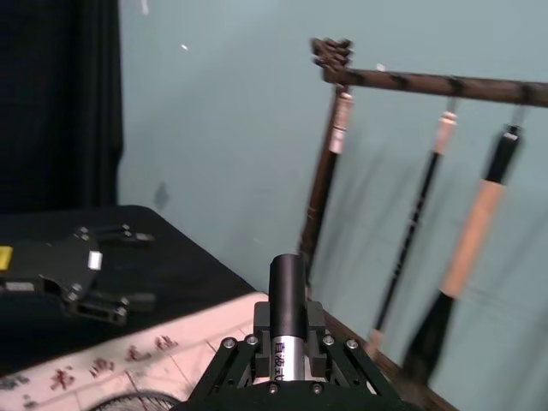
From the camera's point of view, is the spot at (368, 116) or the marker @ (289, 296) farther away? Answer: the spot at (368, 116)
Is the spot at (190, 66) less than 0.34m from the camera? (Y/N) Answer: N
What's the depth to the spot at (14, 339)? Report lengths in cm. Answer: 36.4cm
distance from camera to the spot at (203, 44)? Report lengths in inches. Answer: 23.5in
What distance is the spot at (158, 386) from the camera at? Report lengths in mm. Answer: 342mm
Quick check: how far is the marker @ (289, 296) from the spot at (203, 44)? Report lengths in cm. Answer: 56.6cm
